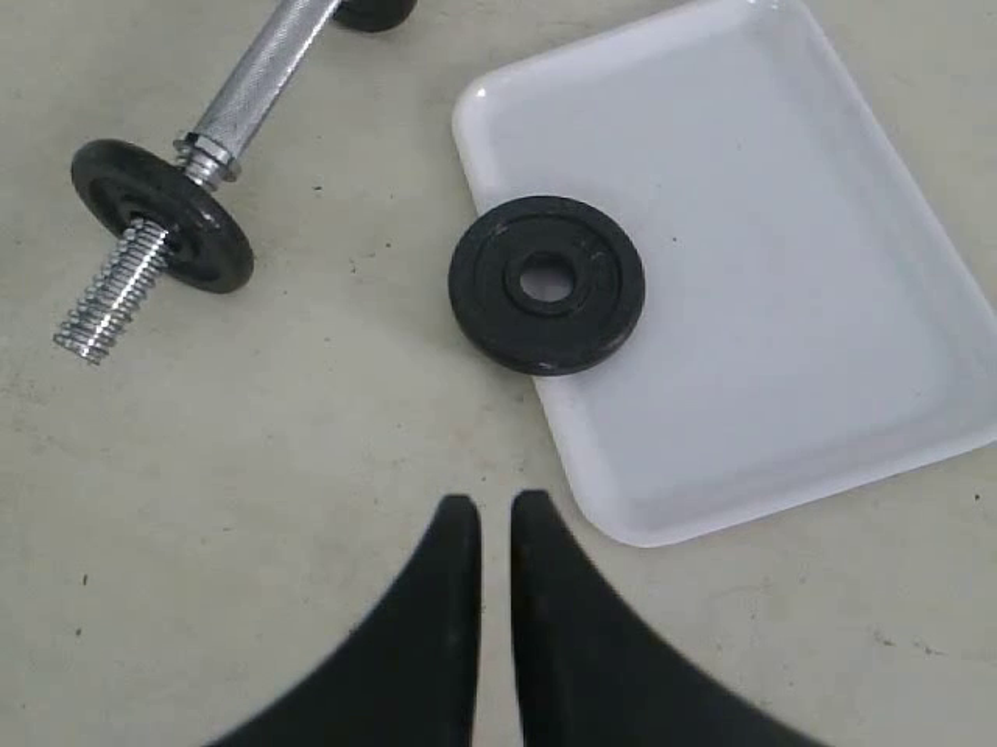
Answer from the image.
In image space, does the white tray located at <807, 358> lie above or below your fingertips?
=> The white tray located at <807, 358> appears above the fingertips in the photo.
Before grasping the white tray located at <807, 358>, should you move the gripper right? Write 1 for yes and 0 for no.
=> 1
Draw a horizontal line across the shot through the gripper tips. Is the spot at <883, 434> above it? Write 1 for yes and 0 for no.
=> 1.
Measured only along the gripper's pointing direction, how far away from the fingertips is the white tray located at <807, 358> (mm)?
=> The white tray located at <807, 358> is 222 mm ahead.
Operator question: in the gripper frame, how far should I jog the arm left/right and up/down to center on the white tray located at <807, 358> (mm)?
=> The alignment correction needed for the white tray located at <807, 358> in the gripper frame is 145 mm to the right and 58 mm down.
